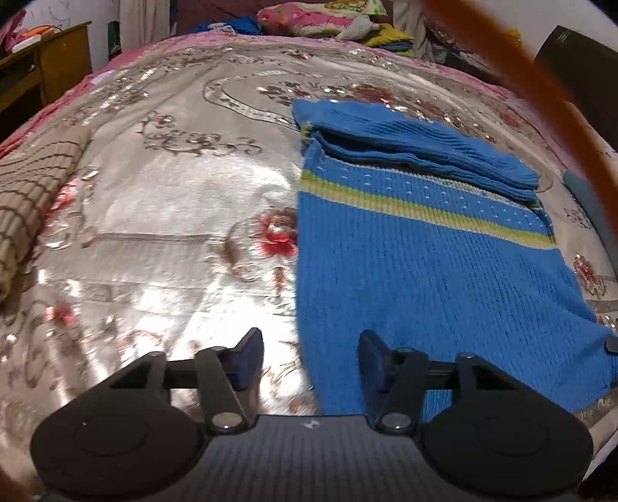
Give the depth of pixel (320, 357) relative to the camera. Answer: 0.159 m.
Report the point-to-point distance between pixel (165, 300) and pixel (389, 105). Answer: 0.494 m.
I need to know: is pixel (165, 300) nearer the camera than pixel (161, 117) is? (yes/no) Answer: Yes.
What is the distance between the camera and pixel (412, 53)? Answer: 1.430 m.
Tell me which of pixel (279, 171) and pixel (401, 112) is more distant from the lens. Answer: Pixel (401, 112).
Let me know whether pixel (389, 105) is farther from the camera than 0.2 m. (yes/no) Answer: Yes.
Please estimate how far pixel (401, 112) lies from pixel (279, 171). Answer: 0.337 m.
